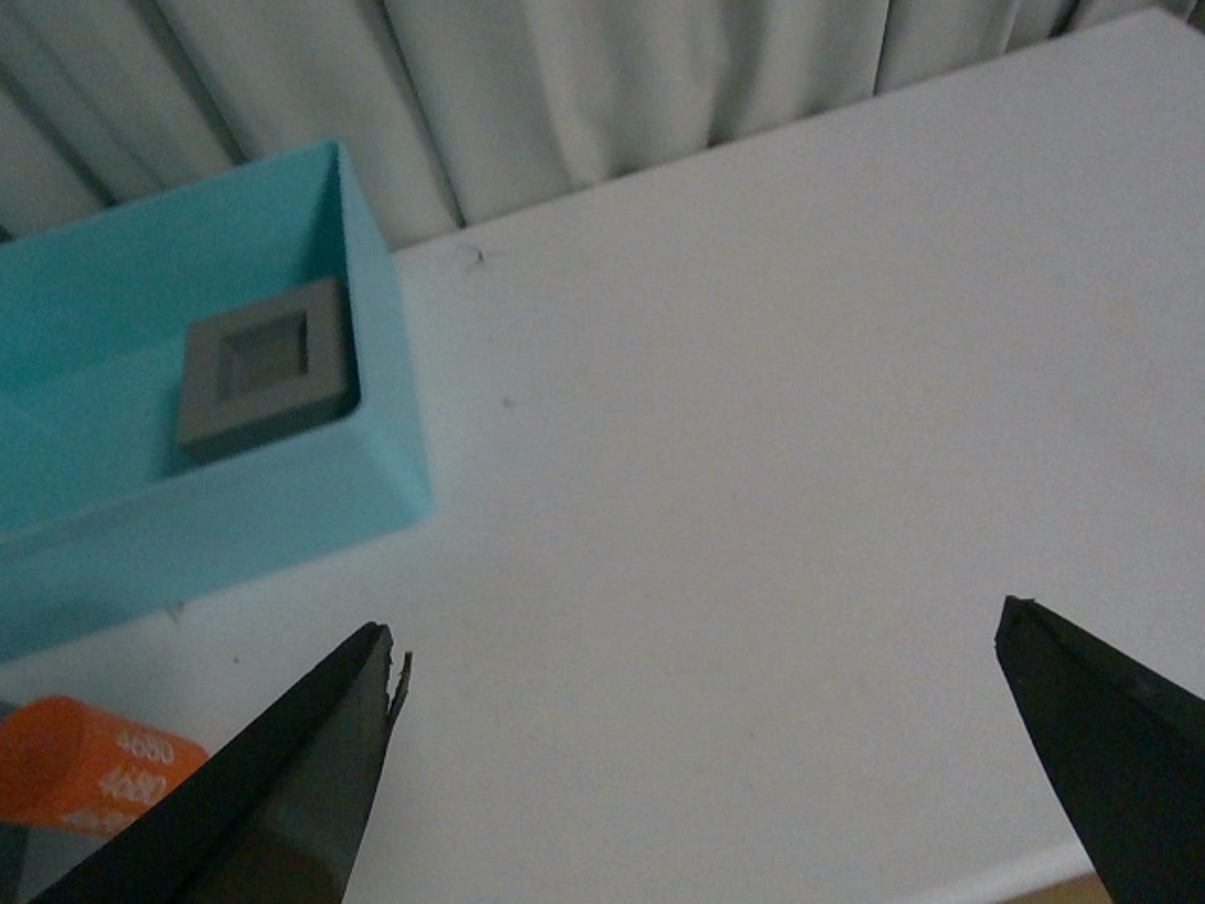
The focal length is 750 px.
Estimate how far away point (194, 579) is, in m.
0.393
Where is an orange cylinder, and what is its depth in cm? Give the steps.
Location: (95, 763)
Edges: (88, 834), (109, 712)
Size in pixels = √((109 - 88)² + (834 - 712)²) = 124 px
True size ≈ 5.1 cm
Distance from the camera = focal length × true size / size in pixels = 750 × 5.1 / 124 = 30.8 cm
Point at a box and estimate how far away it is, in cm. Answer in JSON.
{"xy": [206, 509], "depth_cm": 34.7}
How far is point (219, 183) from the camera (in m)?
0.454
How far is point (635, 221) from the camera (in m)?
0.525
